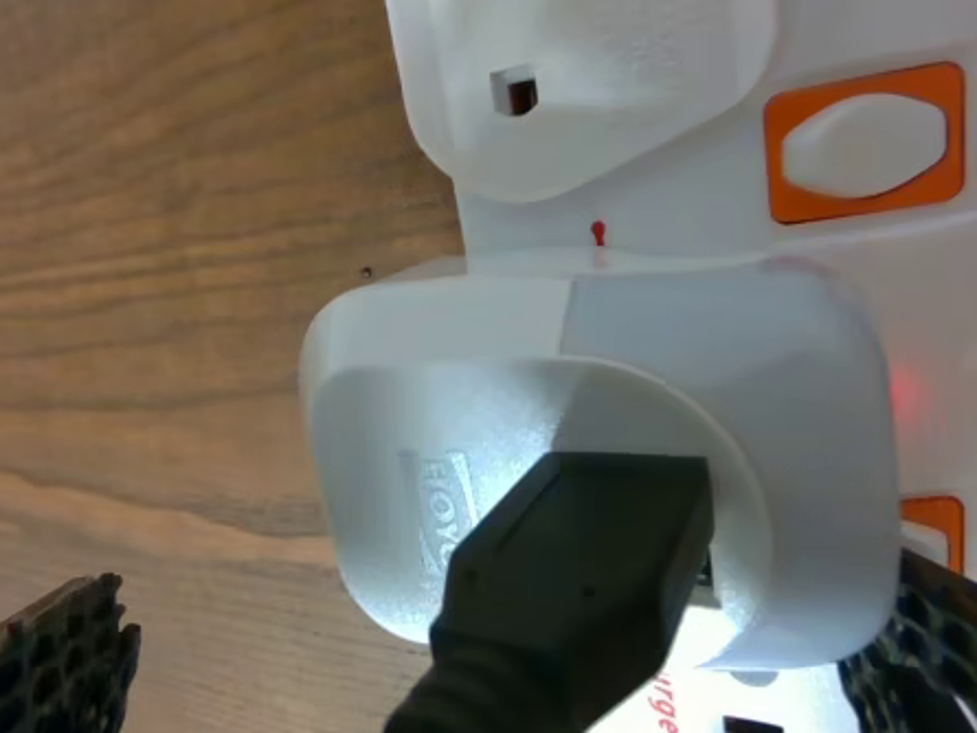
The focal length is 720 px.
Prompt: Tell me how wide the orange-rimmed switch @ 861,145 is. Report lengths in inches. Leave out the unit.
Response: 0.8

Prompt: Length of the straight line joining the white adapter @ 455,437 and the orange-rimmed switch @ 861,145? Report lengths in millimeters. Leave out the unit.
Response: 57

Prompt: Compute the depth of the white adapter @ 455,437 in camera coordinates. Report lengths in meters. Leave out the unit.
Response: 0.076

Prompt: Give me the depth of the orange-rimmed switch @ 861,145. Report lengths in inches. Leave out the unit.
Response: 3.2

